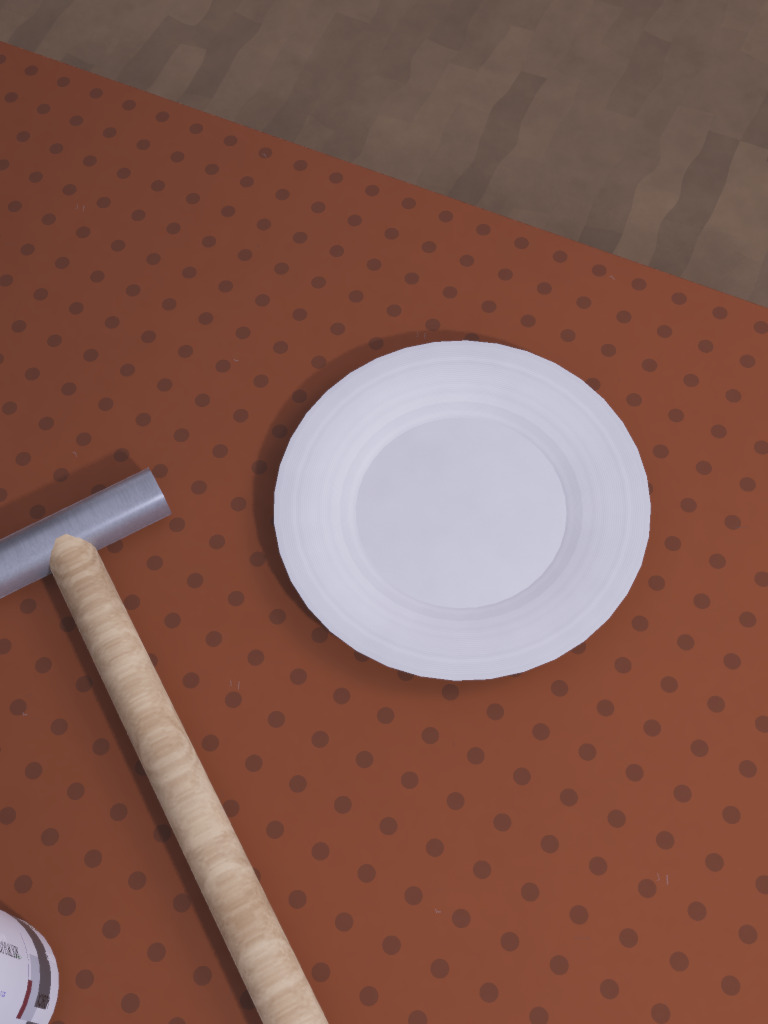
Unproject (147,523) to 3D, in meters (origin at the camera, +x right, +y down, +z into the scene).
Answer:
(-0.123, 0.006, 0.668)

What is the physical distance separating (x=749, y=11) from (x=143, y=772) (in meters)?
1.653

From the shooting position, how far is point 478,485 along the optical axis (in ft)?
2.228

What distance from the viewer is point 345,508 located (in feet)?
2.211

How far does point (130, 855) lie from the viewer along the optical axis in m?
0.608

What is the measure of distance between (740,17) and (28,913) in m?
1.709

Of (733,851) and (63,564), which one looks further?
(63,564)

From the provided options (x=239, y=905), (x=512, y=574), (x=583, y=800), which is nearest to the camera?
(x=239, y=905)

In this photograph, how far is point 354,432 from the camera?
68.8cm

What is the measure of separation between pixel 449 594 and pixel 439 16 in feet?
4.811

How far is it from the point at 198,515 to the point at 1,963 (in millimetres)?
255

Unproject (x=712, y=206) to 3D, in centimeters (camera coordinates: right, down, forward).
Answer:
(44.2, -41.1, 173.5)

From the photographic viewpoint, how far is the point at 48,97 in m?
0.810

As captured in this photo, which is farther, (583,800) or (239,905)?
(583,800)

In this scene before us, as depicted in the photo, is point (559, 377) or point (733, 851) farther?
point (559, 377)

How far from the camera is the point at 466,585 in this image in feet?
2.150

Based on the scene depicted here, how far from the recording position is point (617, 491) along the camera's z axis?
2.182 ft

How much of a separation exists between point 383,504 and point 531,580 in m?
0.087

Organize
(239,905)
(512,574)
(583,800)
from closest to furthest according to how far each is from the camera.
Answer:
(239,905) < (583,800) < (512,574)

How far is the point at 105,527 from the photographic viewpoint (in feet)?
2.156

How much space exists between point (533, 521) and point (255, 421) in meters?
0.162

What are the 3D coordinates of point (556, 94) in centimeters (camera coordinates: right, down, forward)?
(24.4, -59.2, 182.8)

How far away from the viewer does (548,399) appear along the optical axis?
2.265 ft
